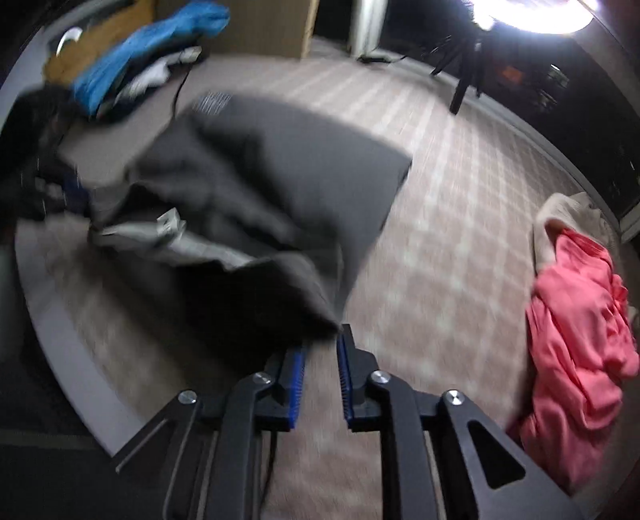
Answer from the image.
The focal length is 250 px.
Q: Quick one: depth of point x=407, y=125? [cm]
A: 24.7
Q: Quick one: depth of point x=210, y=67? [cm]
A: 37.4
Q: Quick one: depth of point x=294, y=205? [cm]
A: 15.4
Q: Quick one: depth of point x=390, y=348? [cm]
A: 13.2
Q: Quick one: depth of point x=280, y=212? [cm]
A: 15.4
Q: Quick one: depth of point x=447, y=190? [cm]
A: 19.6
